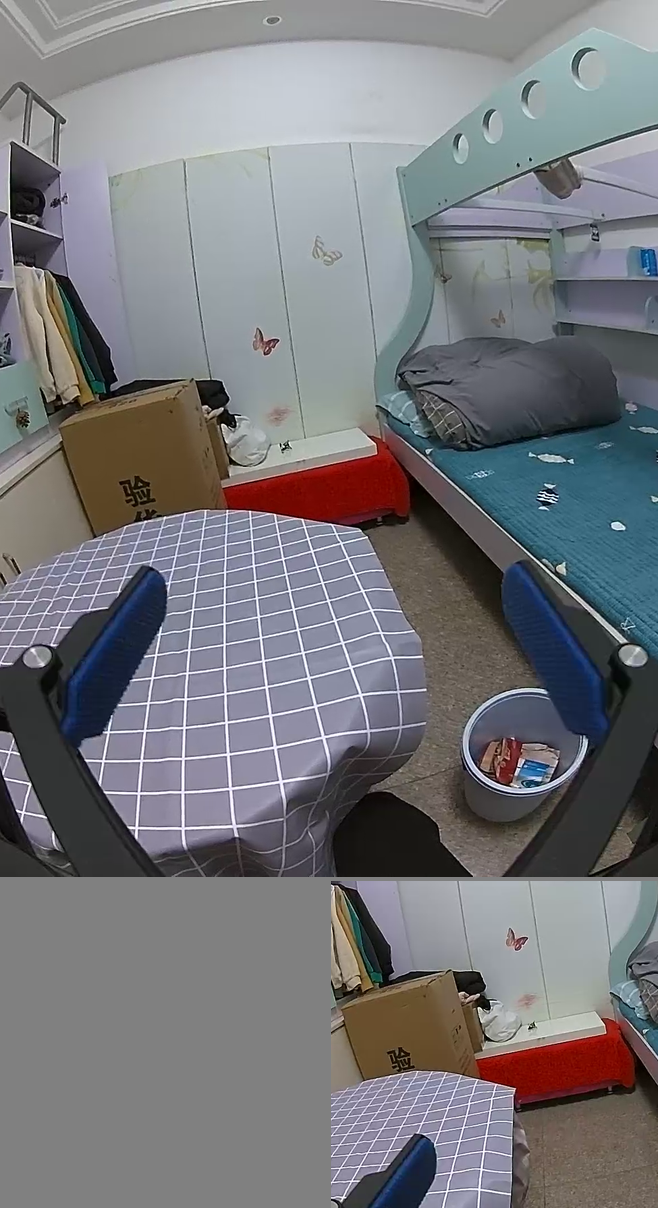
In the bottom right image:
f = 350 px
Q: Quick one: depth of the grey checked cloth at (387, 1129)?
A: 0.54 m
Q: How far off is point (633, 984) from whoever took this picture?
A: 1.73 m
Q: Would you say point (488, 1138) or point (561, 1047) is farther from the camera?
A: point (561, 1047)
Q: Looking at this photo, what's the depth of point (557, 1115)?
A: 1.74 m
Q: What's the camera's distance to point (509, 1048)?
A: 1.77 m
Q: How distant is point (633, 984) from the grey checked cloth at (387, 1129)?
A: 1.56 m
